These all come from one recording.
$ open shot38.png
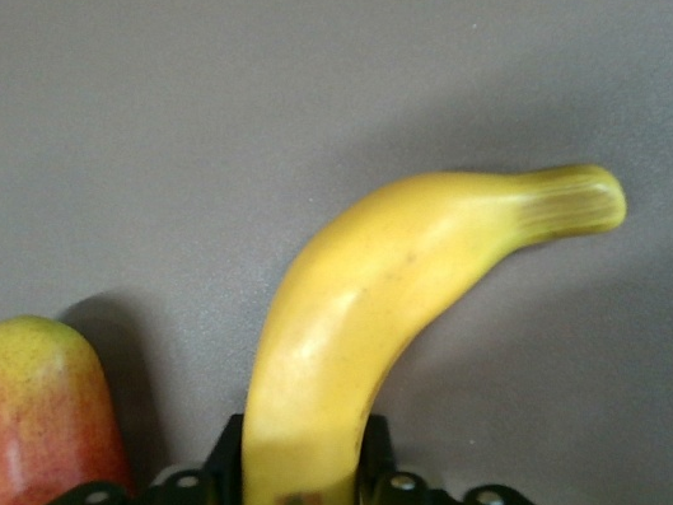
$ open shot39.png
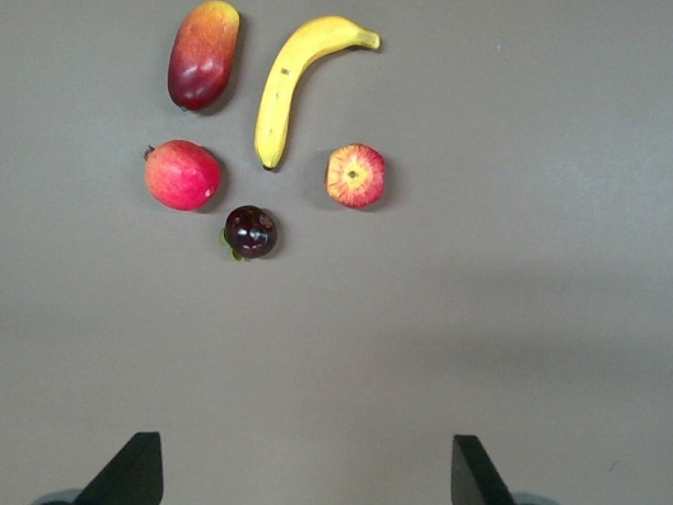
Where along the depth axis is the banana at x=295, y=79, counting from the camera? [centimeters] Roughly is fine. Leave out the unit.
55
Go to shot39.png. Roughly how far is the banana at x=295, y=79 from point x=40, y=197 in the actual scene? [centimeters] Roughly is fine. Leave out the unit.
35
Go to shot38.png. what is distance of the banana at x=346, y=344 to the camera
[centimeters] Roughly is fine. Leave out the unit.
12
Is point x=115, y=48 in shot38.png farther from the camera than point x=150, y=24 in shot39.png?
nope
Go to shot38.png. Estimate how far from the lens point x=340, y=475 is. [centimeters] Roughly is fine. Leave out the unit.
12
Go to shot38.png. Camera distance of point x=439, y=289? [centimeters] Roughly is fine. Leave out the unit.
12
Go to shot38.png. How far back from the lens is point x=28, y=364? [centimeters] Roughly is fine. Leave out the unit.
14
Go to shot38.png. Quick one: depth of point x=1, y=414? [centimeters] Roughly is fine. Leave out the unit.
13
